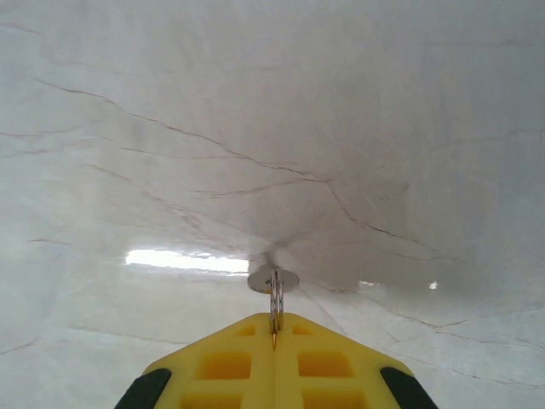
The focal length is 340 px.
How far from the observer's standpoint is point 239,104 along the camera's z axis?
0.105 m

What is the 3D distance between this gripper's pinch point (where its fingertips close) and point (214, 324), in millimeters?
42

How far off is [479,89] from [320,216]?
0.191 feet

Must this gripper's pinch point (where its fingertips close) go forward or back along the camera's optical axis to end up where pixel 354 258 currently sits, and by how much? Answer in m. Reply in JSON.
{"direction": "forward", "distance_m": 0.019}

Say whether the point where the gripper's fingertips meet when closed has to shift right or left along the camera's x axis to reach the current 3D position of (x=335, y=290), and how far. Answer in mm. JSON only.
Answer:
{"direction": "right", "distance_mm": 22}

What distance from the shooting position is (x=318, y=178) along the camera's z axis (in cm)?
10.7

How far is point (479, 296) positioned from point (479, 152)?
0.047 metres

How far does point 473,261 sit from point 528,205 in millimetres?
22

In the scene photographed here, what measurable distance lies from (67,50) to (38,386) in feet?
0.478

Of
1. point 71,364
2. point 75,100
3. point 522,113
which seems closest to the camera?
point 522,113

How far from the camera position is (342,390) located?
58 millimetres

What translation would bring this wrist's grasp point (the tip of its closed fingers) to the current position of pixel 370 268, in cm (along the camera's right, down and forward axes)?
(3.2, -1.4, 1.9)

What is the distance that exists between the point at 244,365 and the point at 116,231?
77mm

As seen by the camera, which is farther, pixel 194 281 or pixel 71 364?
pixel 71 364

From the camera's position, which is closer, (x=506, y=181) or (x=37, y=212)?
(x=506, y=181)

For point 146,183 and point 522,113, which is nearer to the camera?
point 522,113

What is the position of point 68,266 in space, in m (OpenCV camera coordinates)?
(-0.079, 0.024, 0.131)

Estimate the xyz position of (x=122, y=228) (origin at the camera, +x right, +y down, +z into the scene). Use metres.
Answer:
(-0.054, 0.009, 0.123)

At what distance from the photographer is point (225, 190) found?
0.113m

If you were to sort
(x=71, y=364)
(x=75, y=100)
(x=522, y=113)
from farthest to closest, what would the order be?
(x=71, y=364) > (x=75, y=100) > (x=522, y=113)

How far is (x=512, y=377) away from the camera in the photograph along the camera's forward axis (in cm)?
11.4

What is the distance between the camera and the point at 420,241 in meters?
0.107

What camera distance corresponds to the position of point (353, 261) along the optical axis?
0.112m

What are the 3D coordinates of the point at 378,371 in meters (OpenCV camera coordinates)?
(0.020, 0.031, 0.062)

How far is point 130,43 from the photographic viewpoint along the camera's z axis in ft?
0.345

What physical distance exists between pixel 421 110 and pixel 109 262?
120mm

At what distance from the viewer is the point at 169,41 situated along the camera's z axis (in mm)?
103
